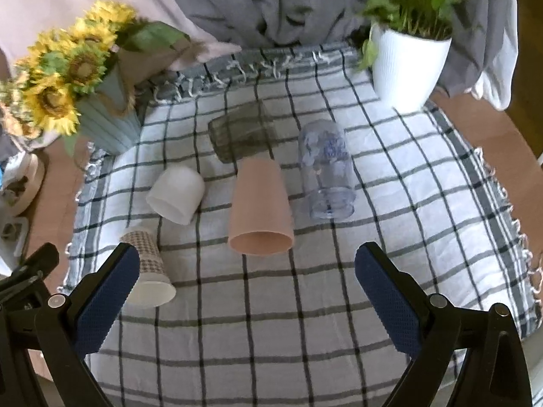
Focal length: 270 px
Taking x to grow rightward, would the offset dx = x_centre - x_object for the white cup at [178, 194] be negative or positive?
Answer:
positive
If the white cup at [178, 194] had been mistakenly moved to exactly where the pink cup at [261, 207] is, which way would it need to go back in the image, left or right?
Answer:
left
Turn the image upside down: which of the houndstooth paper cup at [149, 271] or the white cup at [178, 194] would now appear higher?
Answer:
the houndstooth paper cup
